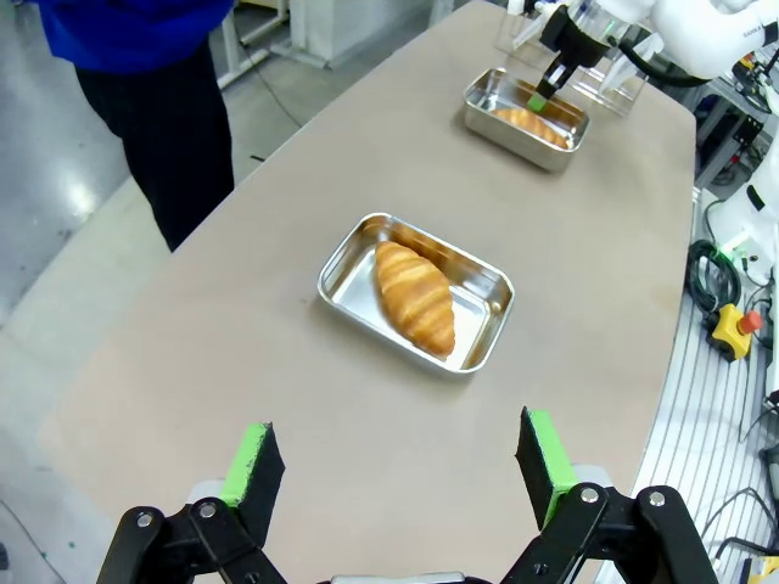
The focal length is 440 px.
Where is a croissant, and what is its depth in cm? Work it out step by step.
Position in the image: (415, 292)
Opposite edges: (383, 305), (449, 291)
Size in the image = sqrt((449 - 383)^2 + (305 - 291)^2) = 67 px
Physical size ≈ 7.2 cm
Depth = focal length * physical size / size in the image = 440 * 7.2 / 67 = 47.3 cm
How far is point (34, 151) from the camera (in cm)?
167.4
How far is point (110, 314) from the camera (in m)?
1.373
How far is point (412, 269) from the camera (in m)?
0.460
